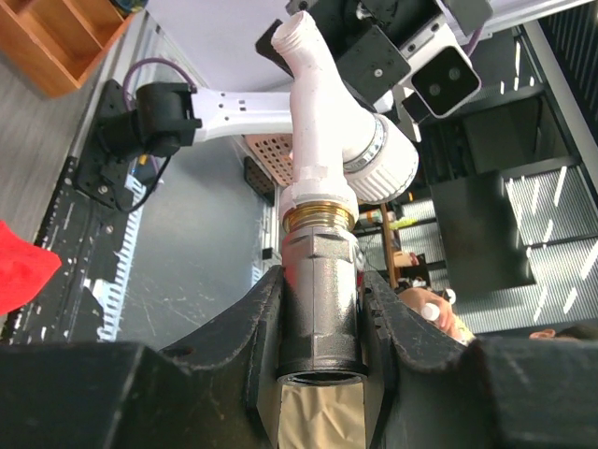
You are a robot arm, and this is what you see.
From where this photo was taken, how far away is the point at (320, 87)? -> 0.156 meters
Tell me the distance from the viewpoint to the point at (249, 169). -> 0.998 meters
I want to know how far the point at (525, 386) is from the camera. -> 0.031 meters
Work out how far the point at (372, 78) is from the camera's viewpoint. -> 0.284 meters
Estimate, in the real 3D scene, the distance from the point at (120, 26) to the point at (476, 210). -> 3.766 meters
